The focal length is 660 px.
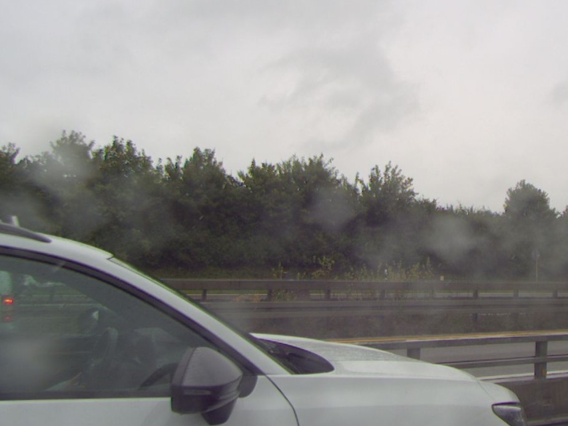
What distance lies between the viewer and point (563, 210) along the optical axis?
51.4 metres

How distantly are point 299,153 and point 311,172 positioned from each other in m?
2.52

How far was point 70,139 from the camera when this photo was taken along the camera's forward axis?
1464 inches

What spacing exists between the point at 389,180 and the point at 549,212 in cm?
1431

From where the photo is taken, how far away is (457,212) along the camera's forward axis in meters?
47.3

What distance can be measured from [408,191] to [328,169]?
705 centimetres

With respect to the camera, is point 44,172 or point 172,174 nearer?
point 44,172

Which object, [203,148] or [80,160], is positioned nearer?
[80,160]

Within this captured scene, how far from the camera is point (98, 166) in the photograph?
124 feet

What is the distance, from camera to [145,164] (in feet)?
133

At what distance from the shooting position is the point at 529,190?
50147 millimetres

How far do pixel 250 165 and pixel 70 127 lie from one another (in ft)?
35.2

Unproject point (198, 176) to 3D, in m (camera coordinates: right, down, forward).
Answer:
(-4.79, -1.99, 39.08)

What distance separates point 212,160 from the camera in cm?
4046

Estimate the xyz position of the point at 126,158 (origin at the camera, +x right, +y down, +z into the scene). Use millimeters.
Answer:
(-8505, -2862, 37977)

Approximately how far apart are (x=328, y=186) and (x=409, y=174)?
7.81m

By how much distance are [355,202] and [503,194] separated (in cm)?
1489

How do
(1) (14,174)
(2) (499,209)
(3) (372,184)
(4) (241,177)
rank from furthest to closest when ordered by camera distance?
(2) (499,209) → (3) (372,184) → (4) (241,177) → (1) (14,174)

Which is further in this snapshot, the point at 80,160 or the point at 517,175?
the point at 517,175

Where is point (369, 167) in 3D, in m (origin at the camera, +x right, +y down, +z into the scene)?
(6.13, -3.14, 46.69)

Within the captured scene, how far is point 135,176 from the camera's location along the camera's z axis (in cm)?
3779

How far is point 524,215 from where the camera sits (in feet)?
162

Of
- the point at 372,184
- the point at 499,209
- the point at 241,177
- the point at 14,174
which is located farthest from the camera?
the point at 499,209
